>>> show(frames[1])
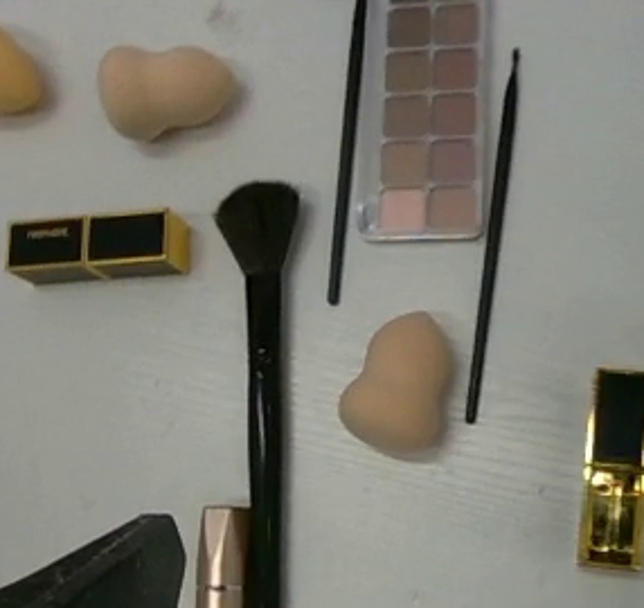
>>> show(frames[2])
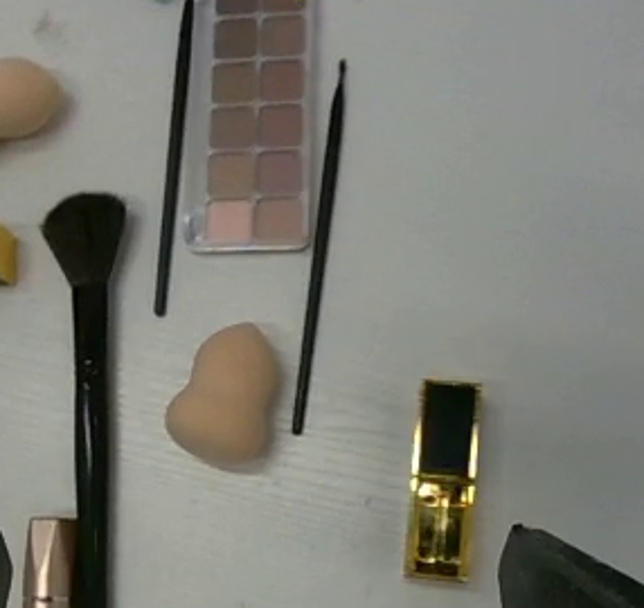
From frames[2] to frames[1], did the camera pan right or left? left
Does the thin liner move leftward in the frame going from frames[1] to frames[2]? yes
